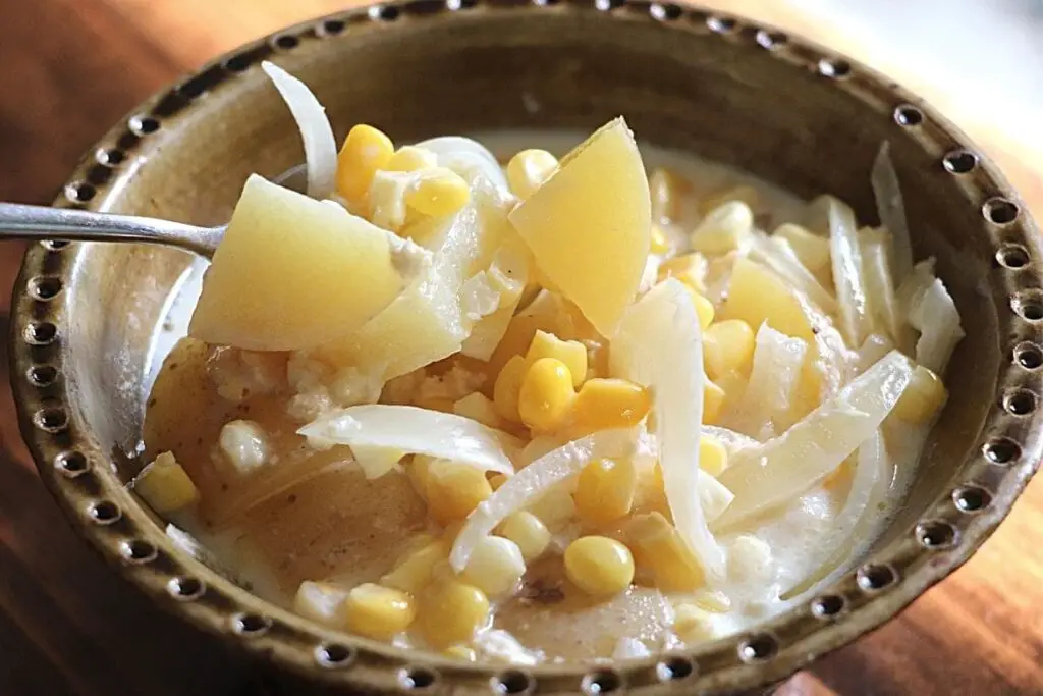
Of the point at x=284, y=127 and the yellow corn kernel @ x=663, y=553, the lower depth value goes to the yellow corn kernel @ x=663, y=553.
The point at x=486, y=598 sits 23 centimeters from the camera.
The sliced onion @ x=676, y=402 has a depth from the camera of 23 centimeters.
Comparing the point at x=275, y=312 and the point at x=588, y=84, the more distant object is the point at x=588, y=84.
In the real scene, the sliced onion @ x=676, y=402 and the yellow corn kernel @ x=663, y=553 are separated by 2 centimeters, point to point.
